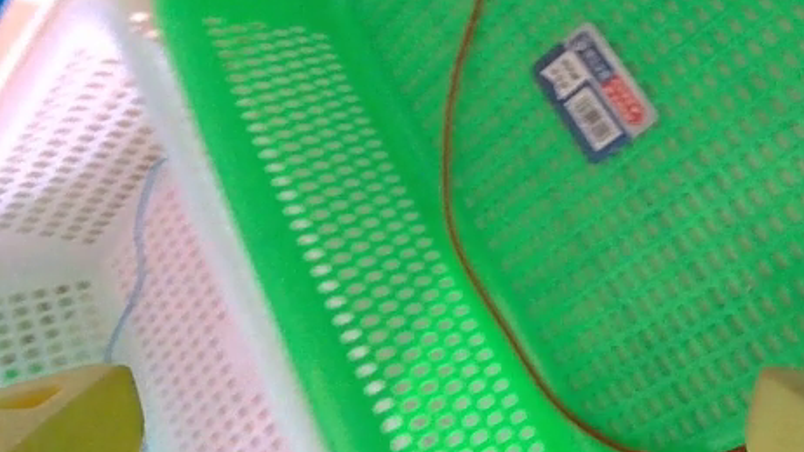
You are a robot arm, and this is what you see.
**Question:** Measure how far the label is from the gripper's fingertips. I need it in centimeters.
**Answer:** Measured at the fingertips, my distance to the label is 22.1 cm.

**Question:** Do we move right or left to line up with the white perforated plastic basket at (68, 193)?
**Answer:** Measured against the claw, the white perforated plastic basket at (68, 193) lies left.

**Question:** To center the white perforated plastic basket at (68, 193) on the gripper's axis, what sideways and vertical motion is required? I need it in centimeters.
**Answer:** The alignment correction needed for the white perforated plastic basket at (68, 193) in gripper coordinates is 24.7 cm to the left and 15.1 cm down.

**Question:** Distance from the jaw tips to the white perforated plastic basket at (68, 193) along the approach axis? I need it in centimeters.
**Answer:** The approach depth from the fingertips to the white perforated plastic basket at (68, 193) is about 32.0 cm.

